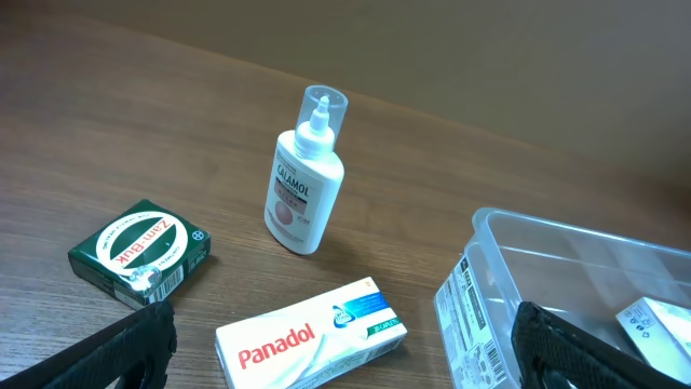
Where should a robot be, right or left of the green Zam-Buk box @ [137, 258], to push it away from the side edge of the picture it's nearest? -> left
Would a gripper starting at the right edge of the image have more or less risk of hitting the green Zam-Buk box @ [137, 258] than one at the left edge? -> less
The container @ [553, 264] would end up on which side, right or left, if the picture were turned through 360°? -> right
